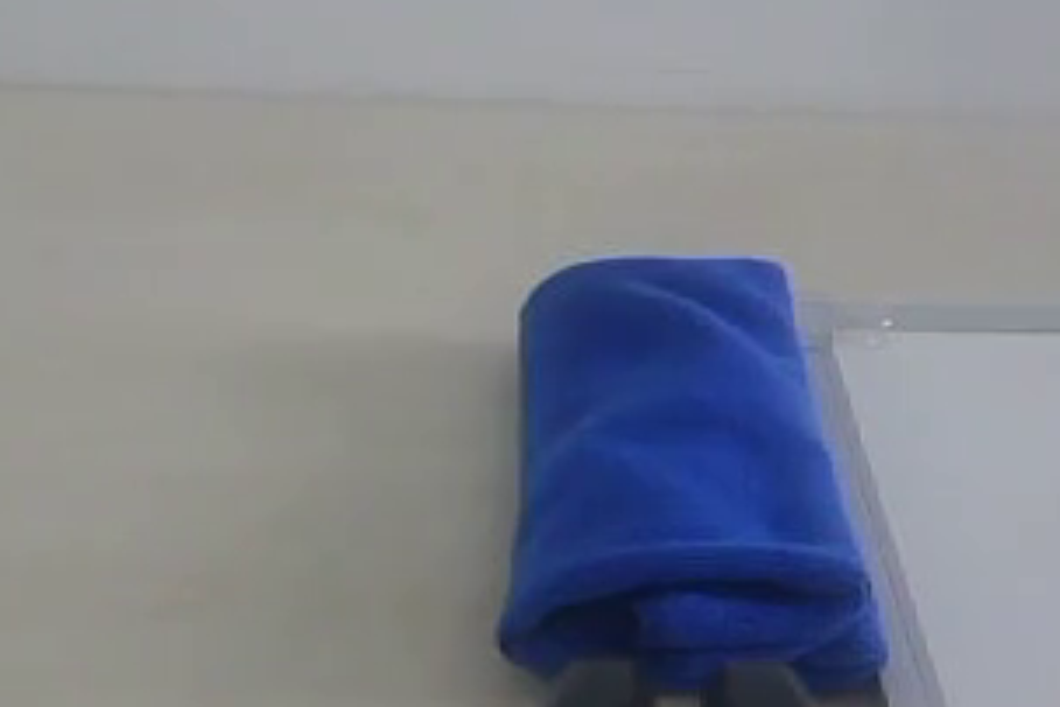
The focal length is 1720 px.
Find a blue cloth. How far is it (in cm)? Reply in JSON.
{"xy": [683, 526], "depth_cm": 39.4}
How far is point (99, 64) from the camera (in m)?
0.666
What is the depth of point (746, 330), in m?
0.483
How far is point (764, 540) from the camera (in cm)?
39.4
